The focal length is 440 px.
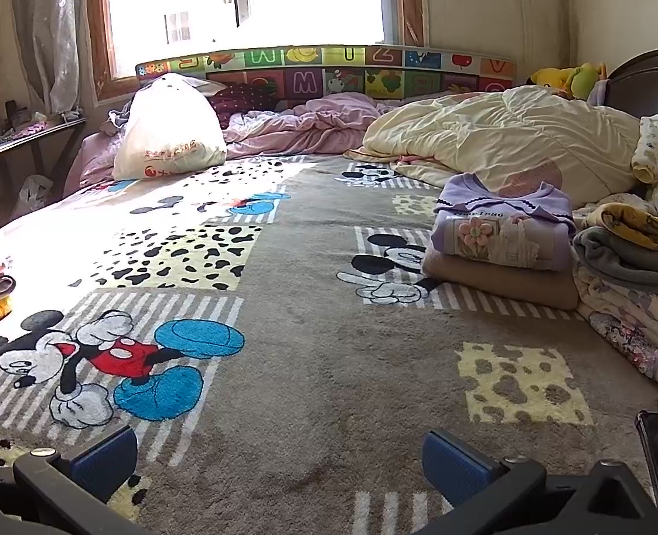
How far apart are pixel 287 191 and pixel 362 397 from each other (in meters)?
0.742

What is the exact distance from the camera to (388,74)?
5.829 feet

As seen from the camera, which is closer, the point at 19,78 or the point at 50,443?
the point at 50,443

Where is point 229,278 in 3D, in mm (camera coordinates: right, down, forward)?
(-147, 15, 639)

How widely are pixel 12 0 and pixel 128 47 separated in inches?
29.71

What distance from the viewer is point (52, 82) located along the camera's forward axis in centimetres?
167.7

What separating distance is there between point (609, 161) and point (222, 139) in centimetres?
115.8

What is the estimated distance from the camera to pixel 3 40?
5.394 ft

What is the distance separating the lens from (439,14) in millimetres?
1663

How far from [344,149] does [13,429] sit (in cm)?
133.8

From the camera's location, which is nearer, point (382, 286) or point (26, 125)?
point (382, 286)

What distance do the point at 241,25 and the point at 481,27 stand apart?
42.52 inches

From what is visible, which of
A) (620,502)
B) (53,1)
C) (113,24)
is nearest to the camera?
(620,502)

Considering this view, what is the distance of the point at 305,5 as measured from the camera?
1765mm

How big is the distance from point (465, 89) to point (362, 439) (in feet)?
5.935

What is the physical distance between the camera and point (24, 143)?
1.534 m

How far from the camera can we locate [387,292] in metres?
0.606

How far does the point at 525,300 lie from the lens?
58.6 centimetres

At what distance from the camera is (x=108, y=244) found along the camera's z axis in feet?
2.616

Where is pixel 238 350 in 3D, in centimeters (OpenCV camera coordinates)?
(-10.2, 9.3, 48.0)

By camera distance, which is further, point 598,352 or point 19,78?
point 19,78

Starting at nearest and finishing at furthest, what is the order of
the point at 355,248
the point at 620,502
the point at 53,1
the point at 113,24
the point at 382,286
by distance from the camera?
the point at 620,502 < the point at 382,286 < the point at 355,248 < the point at 53,1 < the point at 113,24

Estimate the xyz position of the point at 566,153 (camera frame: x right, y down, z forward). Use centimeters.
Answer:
(57.6, -29.0, 91.9)
